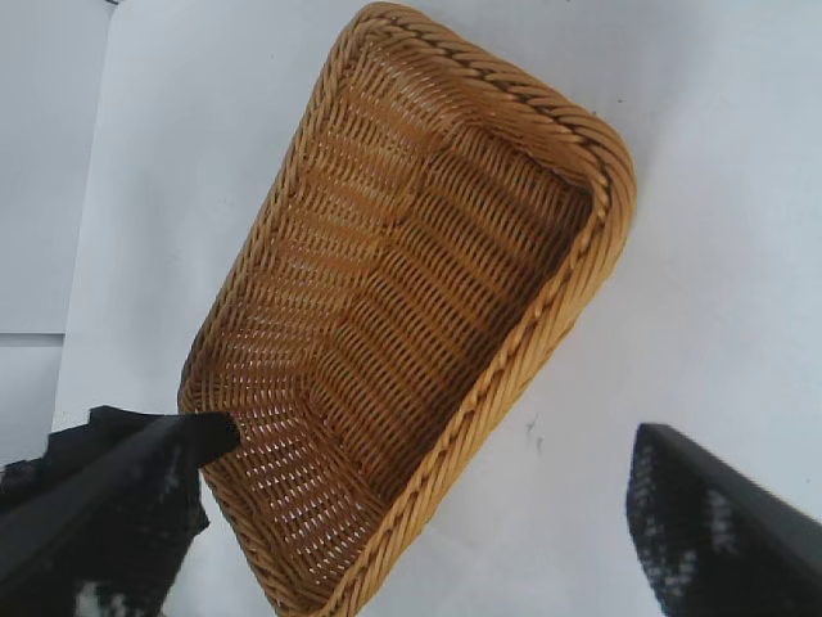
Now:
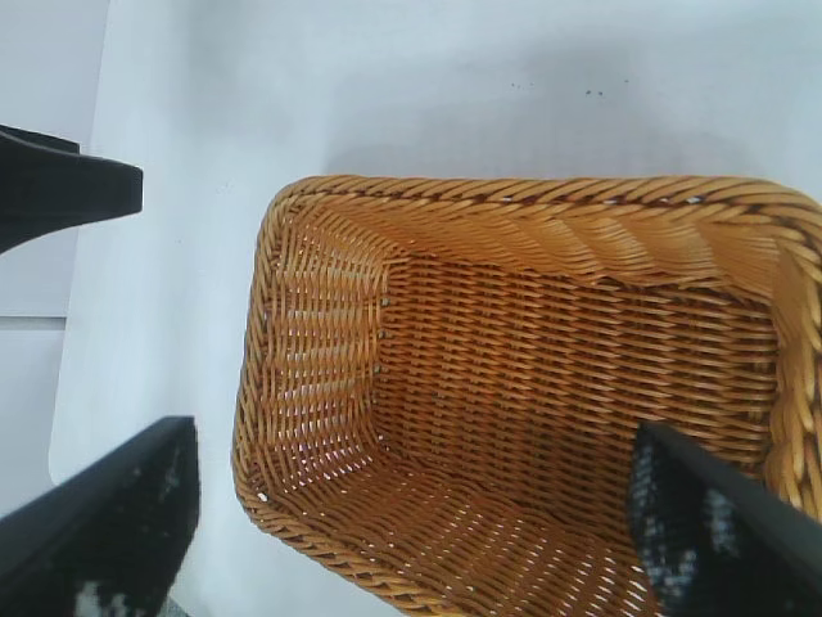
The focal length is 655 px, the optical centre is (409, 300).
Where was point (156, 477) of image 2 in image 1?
on the gripper
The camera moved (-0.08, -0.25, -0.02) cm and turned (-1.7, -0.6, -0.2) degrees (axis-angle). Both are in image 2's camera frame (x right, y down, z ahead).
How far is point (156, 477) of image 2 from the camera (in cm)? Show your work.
Match in image 1: it moves with the camera, so can't triangulate
Depth by eye ≈ 10.2 cm
